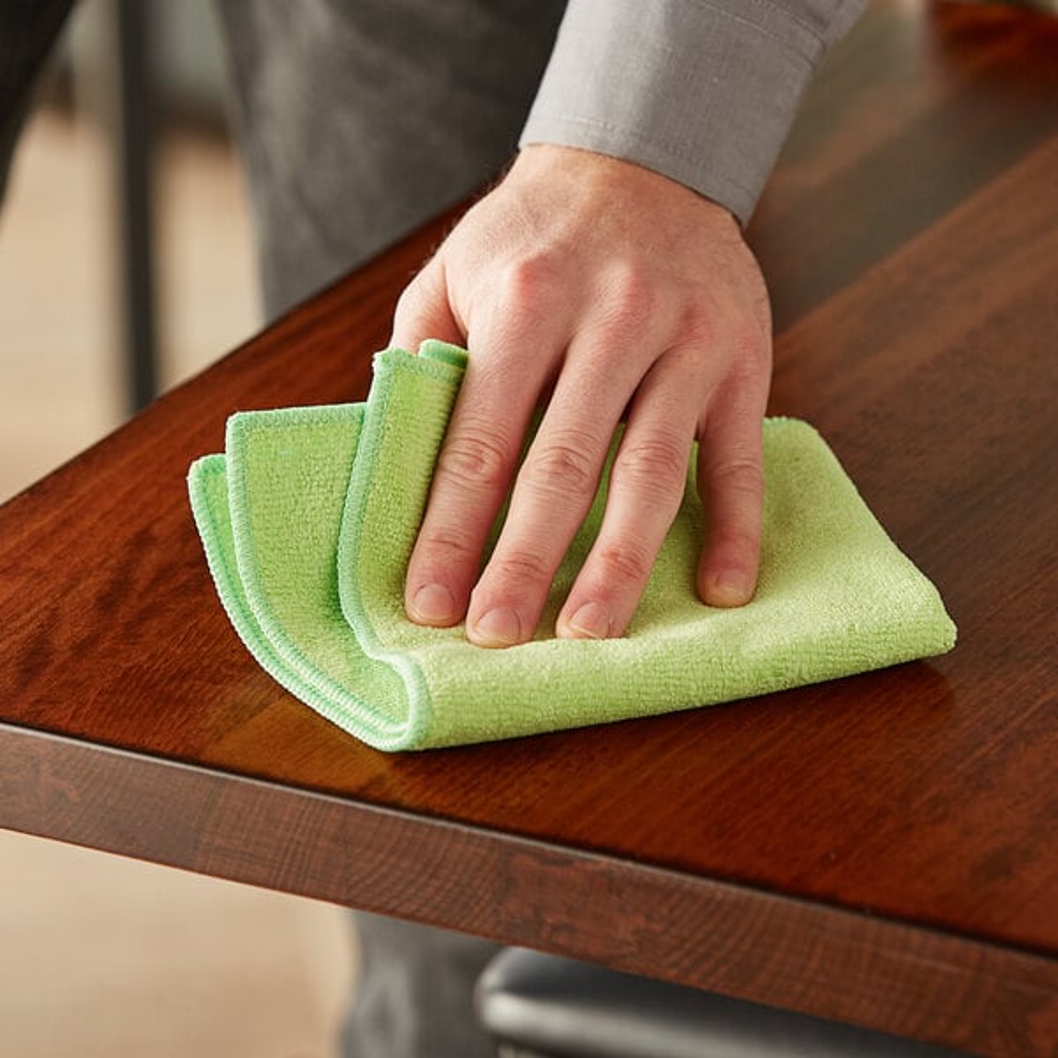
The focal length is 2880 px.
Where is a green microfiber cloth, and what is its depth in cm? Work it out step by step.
Position in the image: (438, 686)
Edge pixels: (205, 543), (951, 628)
Apparent span = √((951 - 205)² + (628 - 543)²) = 751 px
Actual span ≈ 20.0 cm
Depth = focal length × actual span / apparent span = 2880 × 20.0 / 751 = 76.7 cm
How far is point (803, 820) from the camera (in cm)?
70.1
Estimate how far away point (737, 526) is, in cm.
79.9
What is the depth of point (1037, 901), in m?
0.68
